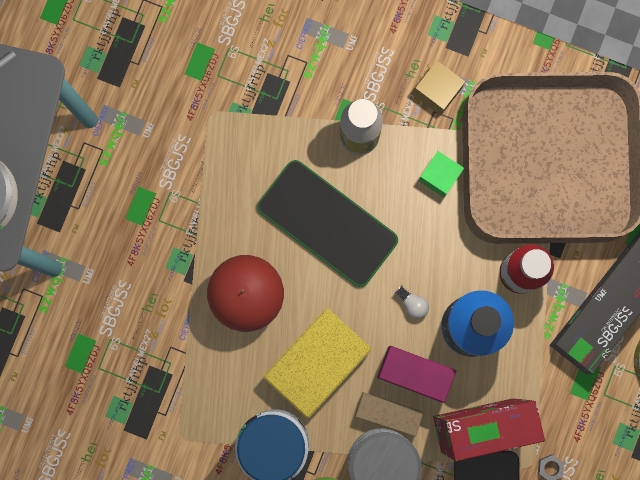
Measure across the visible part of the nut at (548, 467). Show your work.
True size ≈ 2.7 cm
Endpoints: (538, 467), (563, 467)
Size in the image = 563 - 538 = 25 px
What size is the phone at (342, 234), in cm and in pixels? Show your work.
True size ≈ 15.2 cm
Endpoints: (273, 182), (381, 264)
Size in the image = sqrt((381 - 273)^2 + (264 - 182)^2) = 136 px
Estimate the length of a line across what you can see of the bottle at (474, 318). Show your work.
True size ≈ 6.6 cm
Endpoints: (463, 296), (492, 353)
Size in the image = sqrt((492 - 463)^2 + (353 - 296)^2) = 64 px
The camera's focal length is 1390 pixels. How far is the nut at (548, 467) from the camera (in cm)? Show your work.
Distance from the camera = focal length * true size / size in the image = 1390 * 2.7 / 25 = 150.1 cm
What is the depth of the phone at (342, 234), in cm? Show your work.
Distance from the camera = focal length * true size / size in the image = 1390 * 15.2 / 136 = 155.4 cm
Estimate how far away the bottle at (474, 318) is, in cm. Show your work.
Distance from the camera = focal length * true size / size in the image = 1390 * 6.6 / 64 = 143.3 cm
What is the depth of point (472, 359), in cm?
154.1
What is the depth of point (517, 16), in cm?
239.4
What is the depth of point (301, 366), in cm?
150.9
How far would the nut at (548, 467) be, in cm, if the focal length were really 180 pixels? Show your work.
Distance from the camera = focal length * true size / size in the image = 180 * 2.7 / 25 = 19.4 cm
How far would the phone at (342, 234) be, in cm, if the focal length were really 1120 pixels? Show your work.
Distance from the camera = focal length * true size / size in the image = 1120 * 15.2 / 136 = 125.2 cm
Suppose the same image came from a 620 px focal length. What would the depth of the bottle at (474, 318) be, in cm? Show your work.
Distance from the camera = focal length * true size / size in the image = 620 * 6.6 / 64 = 63.9 cm
